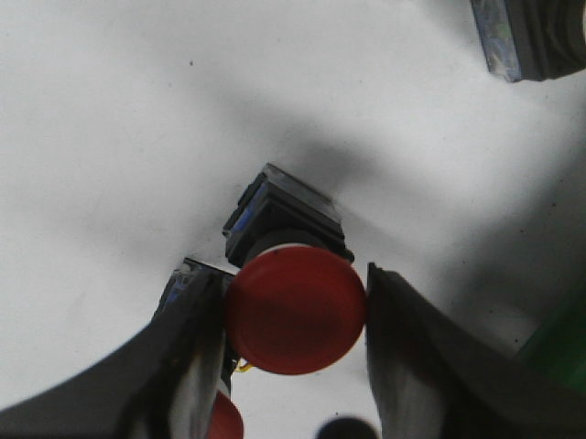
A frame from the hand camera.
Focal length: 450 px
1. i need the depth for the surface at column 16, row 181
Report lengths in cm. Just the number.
17.9
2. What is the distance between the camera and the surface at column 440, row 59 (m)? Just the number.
0.172
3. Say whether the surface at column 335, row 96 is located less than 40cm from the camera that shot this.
Yes
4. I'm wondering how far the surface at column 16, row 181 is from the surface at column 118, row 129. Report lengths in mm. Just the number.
47
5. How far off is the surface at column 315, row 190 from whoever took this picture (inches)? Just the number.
7.4
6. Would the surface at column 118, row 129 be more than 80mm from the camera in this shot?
Yes
